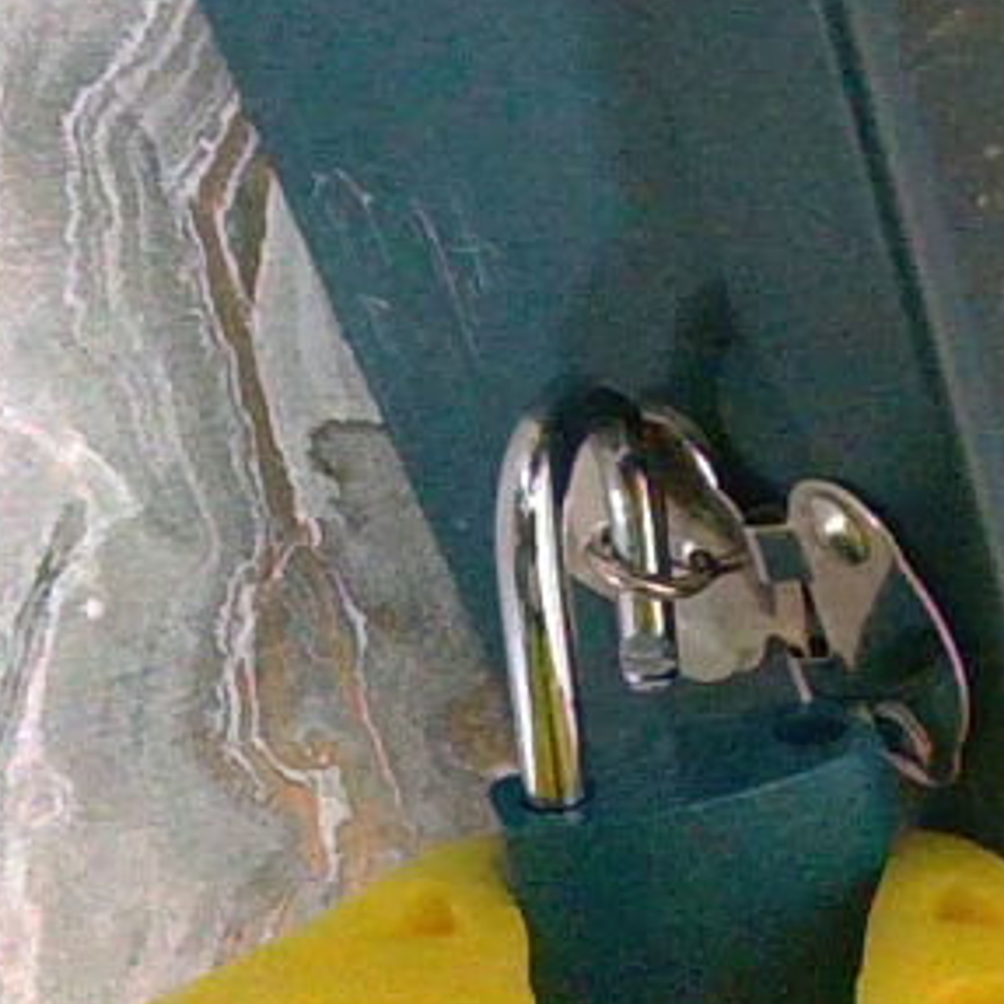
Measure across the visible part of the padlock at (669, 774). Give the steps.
Actual size ≈ 2.4 cm
Endpoints: (494, 802), (877, 741)
Size in pixels = √((877 − 494)² + (802 − 741)²) = 388 px
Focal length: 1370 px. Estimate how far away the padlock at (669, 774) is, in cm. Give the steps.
Depth = focal length × actual size ÷ size in pixels = 1370 × 2.4 ÷ 388 = 8.5 cm
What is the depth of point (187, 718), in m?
0.123
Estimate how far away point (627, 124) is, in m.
0.083
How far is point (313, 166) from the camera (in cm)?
11.2
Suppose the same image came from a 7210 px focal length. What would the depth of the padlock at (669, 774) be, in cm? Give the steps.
Depth = focal length × actual size ÷ size in pixels = 7210 × 2.4 ÷ 388 = 44.6 cm
